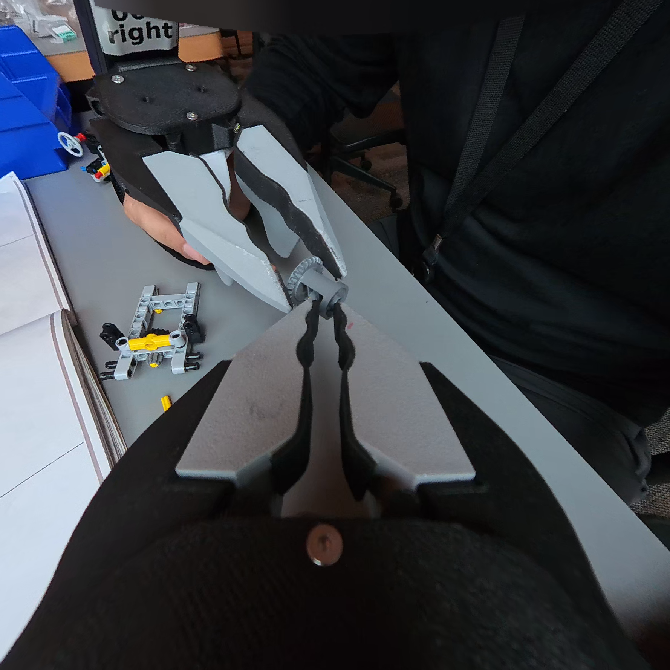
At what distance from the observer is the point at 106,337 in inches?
7.32

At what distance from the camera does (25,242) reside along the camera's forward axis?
27.6cm

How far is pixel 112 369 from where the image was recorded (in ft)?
0.66

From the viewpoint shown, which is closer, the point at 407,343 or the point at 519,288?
the point at 407,343

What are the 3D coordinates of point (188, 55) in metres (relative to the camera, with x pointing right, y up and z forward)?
(-0.240, 0.457, 0.486)

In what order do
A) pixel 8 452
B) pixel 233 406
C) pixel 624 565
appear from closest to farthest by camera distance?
1. pixel 233 406
2. pixel 624 565
3. pixel 8 452

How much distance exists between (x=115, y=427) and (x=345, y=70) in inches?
15.14

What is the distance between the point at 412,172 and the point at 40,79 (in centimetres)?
54.5

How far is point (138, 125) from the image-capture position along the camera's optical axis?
0.479ft

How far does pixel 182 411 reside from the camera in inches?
3.05

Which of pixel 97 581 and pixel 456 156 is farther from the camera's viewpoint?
pixel 456 156

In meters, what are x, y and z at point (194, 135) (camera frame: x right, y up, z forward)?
(-0.077, 0.109, 0.162)

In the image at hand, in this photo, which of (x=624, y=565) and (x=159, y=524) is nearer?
(x=159, y=524)

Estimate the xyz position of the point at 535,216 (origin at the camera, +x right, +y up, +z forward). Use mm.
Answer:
(151, 89, 232)

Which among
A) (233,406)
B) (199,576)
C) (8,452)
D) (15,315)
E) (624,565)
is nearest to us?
(199,576)

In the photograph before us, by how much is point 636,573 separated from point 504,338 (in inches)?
7.93

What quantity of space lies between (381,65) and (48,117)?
1.207 feet

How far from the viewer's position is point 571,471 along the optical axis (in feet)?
0.54

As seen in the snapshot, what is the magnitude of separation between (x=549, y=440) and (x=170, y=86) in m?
0.29

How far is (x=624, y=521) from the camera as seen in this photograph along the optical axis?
152mm

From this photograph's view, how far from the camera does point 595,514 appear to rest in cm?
15.4

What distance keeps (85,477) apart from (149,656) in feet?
0.53

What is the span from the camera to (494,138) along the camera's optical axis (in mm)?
231
